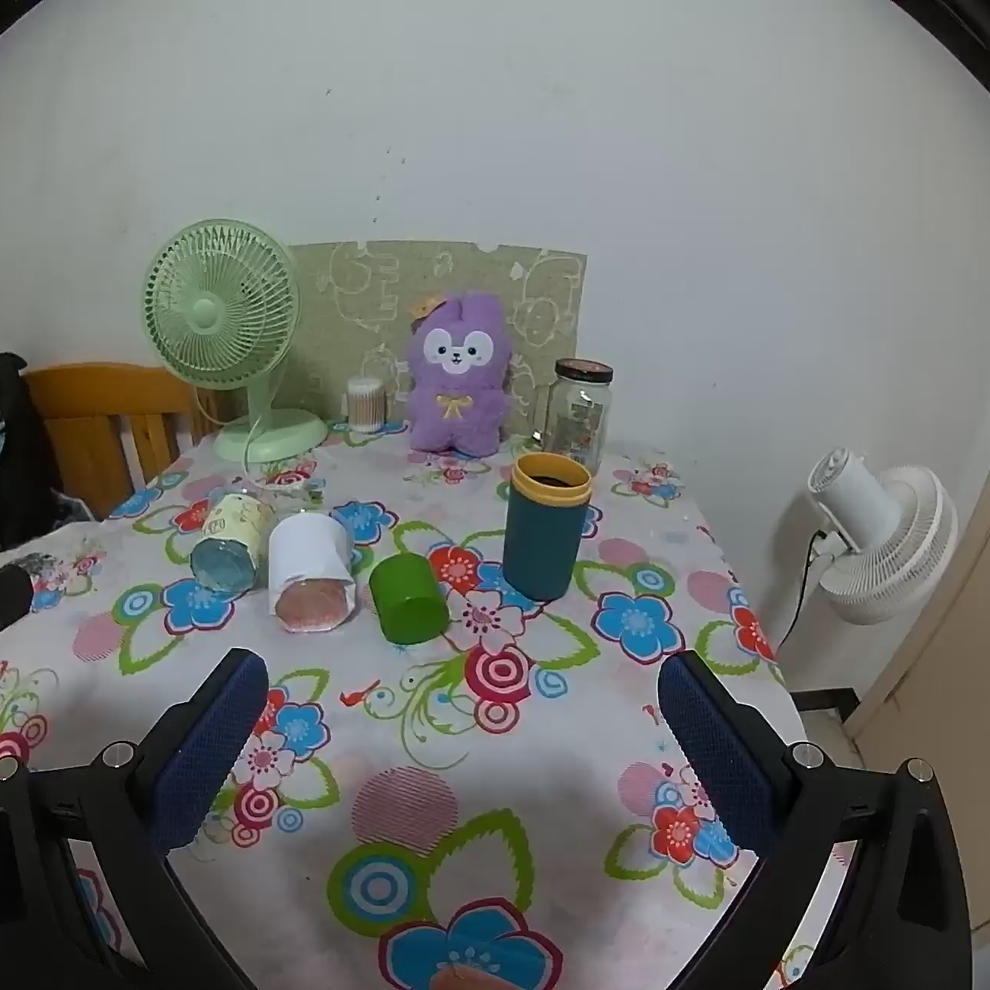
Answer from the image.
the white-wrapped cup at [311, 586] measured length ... 9.1 cm.
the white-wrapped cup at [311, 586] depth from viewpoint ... 31.6 cm.
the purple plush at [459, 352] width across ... 12.4 cm.
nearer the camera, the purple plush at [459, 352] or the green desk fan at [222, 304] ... The green desk fan.
